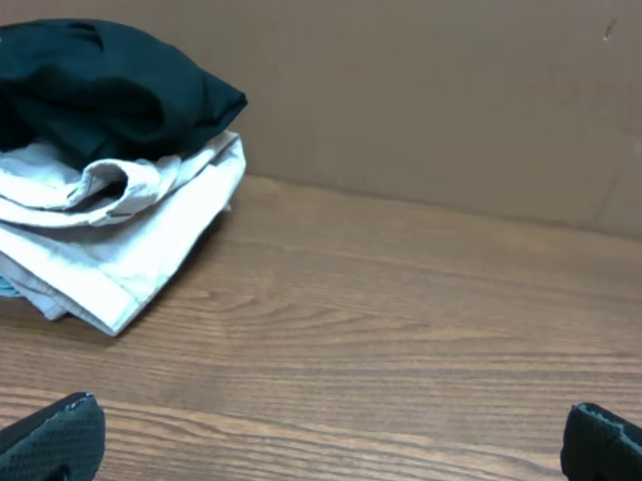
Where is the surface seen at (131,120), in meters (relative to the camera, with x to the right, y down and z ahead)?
(-0.132, -0.084, 0.343)

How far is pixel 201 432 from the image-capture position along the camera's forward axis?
0.930ft

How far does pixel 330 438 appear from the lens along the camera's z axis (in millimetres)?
293

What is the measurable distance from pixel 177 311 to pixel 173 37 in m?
0.329

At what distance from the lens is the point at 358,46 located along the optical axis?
1.739ft

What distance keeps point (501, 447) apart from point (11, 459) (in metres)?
0.303

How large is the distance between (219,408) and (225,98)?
292 millimetres

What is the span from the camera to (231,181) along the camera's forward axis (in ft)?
1.488

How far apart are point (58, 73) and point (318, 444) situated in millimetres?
291

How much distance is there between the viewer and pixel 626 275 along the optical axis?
0.541 metres

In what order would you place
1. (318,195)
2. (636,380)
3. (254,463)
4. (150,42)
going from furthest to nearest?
(318,195) > (150,42) > (636,380) > (254,463)

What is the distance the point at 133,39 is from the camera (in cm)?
42.0

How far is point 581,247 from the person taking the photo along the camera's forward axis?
59.0cm

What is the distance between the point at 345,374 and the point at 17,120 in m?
0.296

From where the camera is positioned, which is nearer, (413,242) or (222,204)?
(222,204)

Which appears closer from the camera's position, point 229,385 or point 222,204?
point 229,385

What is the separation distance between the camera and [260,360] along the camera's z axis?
0.343m

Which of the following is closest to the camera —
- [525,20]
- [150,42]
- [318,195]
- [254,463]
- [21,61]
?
[254,463]

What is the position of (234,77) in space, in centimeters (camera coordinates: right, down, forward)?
(-9.9, -18.6, 56.1)

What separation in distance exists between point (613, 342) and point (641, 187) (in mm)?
281

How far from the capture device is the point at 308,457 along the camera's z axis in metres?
0.279

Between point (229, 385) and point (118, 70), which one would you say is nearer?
point (229, 385)

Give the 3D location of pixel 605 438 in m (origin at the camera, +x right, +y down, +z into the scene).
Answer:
(0.049, 0.034, 0.080)
